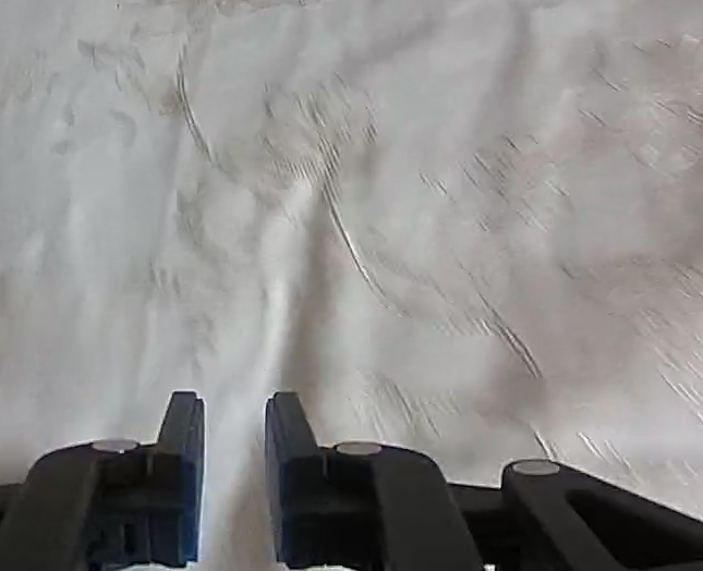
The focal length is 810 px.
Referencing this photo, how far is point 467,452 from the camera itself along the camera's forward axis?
195mm

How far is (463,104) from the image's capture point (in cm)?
24.9

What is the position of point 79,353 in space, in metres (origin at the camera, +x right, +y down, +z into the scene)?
(-0.075, 0.020, 0.217)

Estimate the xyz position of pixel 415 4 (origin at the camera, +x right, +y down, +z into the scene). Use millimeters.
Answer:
(24, -97, 271)

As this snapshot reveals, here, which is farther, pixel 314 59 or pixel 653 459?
pixel 314 59

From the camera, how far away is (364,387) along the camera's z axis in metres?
0.207

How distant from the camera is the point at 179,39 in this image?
0.274 metres

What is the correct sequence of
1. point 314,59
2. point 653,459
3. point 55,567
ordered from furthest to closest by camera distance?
point 314,59 → point 653,459 → point 55,567

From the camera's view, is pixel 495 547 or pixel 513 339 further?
pixel 513 339

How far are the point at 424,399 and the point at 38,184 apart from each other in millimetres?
141

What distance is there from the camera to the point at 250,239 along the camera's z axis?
232 millimetres

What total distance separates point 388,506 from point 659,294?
156 millimetres

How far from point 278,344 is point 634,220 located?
0.110 m

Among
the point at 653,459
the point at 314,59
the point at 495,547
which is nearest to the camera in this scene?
the point at 495,547

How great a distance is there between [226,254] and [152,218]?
2.8 centimetres

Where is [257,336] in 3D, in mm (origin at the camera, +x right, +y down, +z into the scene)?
(-25, 14, 217)

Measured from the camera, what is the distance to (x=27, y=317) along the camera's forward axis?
0.223m

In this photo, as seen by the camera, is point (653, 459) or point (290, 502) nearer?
point (290, 502)

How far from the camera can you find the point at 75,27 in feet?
0.930

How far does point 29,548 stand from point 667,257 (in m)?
0.198

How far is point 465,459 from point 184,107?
145 mm

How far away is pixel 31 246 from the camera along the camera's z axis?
23.5 centimetres

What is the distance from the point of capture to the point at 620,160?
0.241 metres
